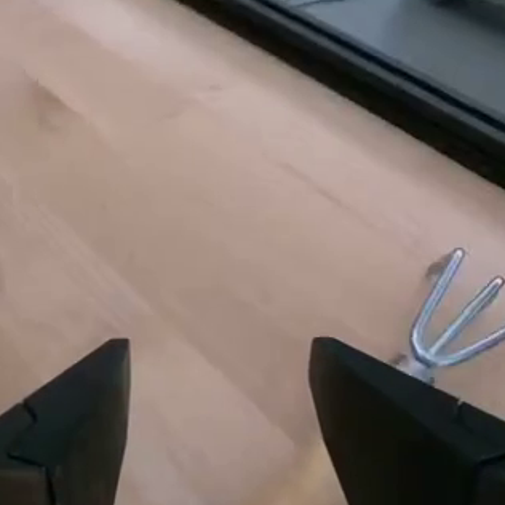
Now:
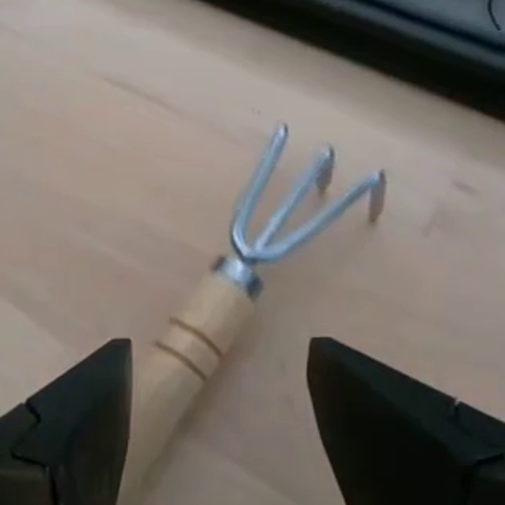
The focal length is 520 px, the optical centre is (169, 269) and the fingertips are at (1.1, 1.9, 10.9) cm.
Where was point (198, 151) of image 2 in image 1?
[370, 250]
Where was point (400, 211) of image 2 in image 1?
out of view
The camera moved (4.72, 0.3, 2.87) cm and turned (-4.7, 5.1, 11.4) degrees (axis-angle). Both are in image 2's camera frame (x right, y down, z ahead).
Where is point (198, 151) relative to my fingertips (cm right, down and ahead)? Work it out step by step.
Same point in image 1: (370, 250)
Lens distortion: small
Corrected for the turn = (370, 250) rotated by (4.7, -5.1, -11.4) degrees = (309, 174)
Parallax in x = 309 - 198 = 111 px
Pixels from centre = 309 - 169 = 140 px
Depth = (focal length × move right - pixels from centre × move ahead) / parallax = (520 × 4.72 - 140 × 2.87) / 111 = (2454.4 - 401.8) / 111 = 2052.6 / 111 = 18.5 cm
Right of the camera = (x - centre x) × depth / focal length = (198 - 169) × 18.5 / 520 = 1.0 cm
Down from the camera = (y - centre y) × depth / focal length = (151 - 269) × 18.5 / 520 = -4.2 cm
Offset = (right, down, depth) - fingertips = (1.0, -4.2, 18.5) - (1.1, 1.9, 10.9) = (-0.1, -6.1, 7.6) cm
Is that point where the fingertips would close? no
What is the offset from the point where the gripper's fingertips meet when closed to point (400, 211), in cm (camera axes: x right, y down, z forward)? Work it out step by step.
Same point in image 1: out of view, so can't triangulate
Depth by eye ≈ 17.1 cm
Right of the camera = (x - centre x) × depth / focal length = (400 - 169) × 17.1 / 520 = 7.6 cm
Down from the camera = (y - centre y) × depth / focal length = (211 - 269) × 17.1 / 520 = -1.9 cm
Offset = (right, down, depth) - fingertips = (7.6, -1.9, 17.1) - (1.1, 1.9, 10.9) = (6.5, -3.8, 6.2) cm
Is that point where the fingertips would close? no
